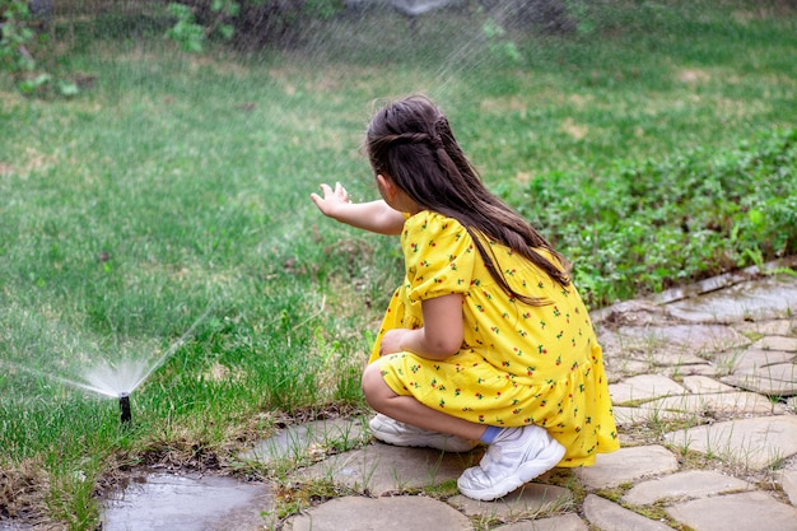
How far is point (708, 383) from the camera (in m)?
3.24
